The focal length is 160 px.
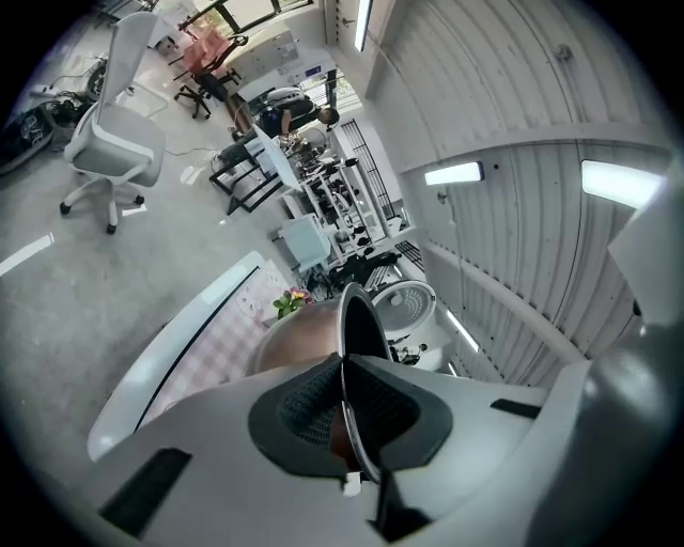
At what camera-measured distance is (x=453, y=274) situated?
3.18 meters

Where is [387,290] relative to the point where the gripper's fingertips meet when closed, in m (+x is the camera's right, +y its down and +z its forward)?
(0.134, -0.015, 0.364)

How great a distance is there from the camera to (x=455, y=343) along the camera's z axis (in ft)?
12.37

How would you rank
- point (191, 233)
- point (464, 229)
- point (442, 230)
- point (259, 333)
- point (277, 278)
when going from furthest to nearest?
1. point (442, 230)
2. point (464, 229)
3. point (191, 233)
4. point (277, 278)
5. point (259, 333)

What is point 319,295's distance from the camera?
307.1cm

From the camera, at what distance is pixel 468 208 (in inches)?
78.67

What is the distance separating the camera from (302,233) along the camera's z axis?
7.016 ft

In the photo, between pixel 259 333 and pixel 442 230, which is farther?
pixel 442 230

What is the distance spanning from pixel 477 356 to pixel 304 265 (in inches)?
172.09

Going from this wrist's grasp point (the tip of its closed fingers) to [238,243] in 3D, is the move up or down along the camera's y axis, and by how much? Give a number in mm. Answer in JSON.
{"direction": "up", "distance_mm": 408}

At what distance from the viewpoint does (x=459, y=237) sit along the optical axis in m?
2.59

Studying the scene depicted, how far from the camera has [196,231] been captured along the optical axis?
3.325 ft

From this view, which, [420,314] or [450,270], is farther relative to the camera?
[450,270]

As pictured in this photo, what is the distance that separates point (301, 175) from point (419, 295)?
3.86 metres

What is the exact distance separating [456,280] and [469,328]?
1.26 meters

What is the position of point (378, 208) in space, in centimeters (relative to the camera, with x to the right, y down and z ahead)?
(87.2, -155.5, 344.7)

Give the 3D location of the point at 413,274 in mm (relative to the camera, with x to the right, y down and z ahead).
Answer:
(2137, -97, 4513)

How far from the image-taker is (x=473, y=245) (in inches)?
88.40

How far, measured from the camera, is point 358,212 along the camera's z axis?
3271 mm

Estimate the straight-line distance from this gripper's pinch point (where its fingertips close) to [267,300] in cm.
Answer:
41.3

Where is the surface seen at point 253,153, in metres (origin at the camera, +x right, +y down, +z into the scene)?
(-0.769, -1.107, 1.129)

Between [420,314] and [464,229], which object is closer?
[420,314]

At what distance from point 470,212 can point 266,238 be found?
3.04 meters

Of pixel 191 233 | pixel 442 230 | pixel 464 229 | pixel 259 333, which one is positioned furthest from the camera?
pixel 442 230

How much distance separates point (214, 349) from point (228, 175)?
2.23 meters

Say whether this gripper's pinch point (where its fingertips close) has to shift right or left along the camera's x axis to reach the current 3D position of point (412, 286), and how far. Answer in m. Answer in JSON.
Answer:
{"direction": "right", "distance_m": 0.217}

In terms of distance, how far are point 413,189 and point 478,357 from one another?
4314mm
